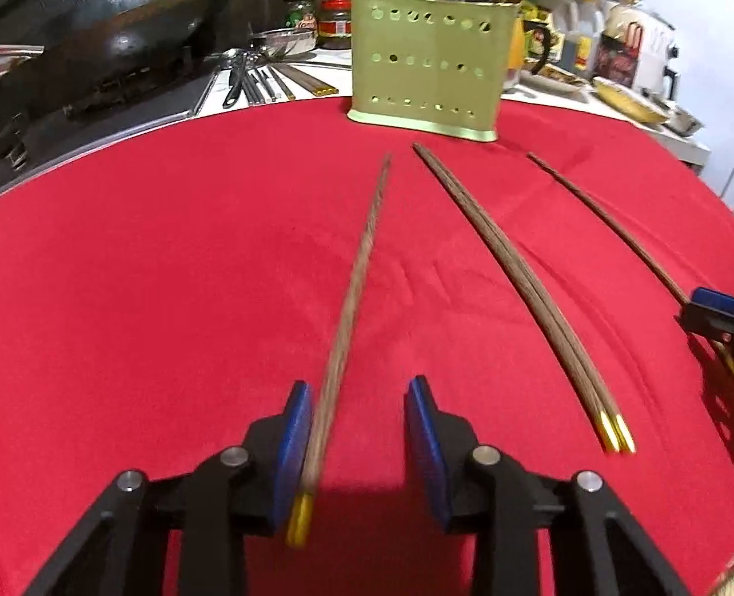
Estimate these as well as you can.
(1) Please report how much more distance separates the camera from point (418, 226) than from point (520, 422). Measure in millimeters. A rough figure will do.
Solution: Roughly 73mm farther from the camera.
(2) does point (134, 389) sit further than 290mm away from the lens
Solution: No
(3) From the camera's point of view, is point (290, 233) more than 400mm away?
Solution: No
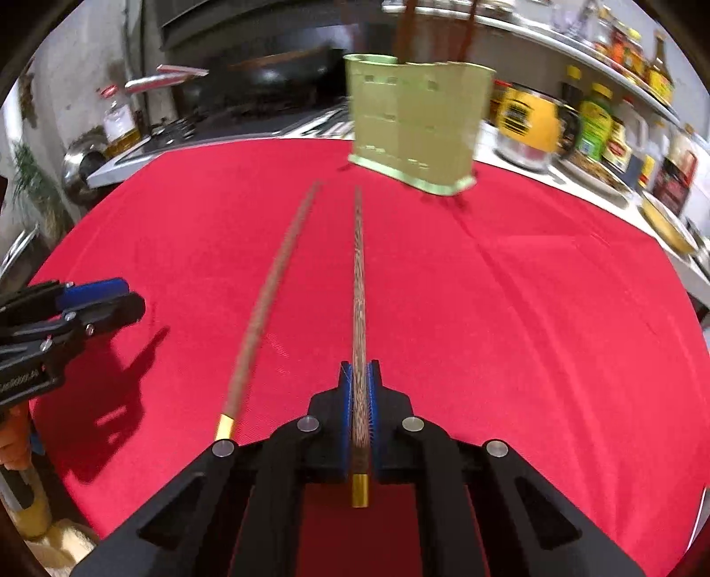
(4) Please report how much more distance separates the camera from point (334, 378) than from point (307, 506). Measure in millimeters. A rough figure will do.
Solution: Roughly 40mm farther from the camera.
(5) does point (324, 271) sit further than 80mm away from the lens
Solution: Yes
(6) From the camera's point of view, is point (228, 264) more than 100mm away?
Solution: Yes
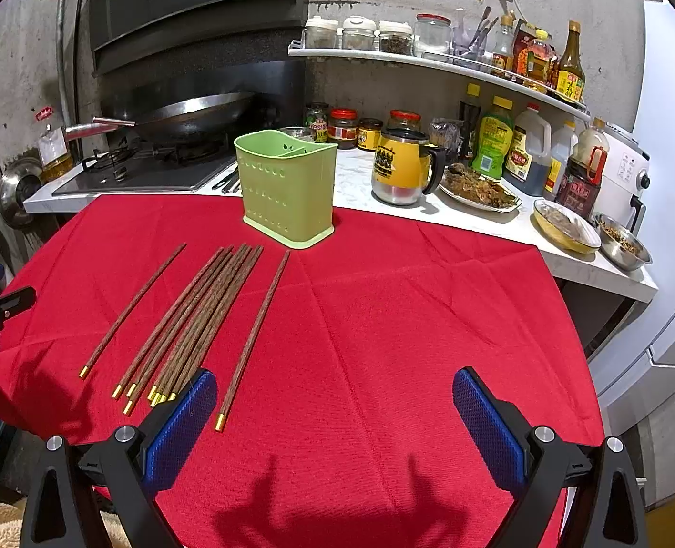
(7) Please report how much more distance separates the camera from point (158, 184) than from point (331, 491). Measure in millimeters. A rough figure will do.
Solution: Roughly 382mm farther from the camera.
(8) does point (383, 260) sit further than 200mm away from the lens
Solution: Yes
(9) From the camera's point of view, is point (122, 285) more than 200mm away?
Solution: Yes
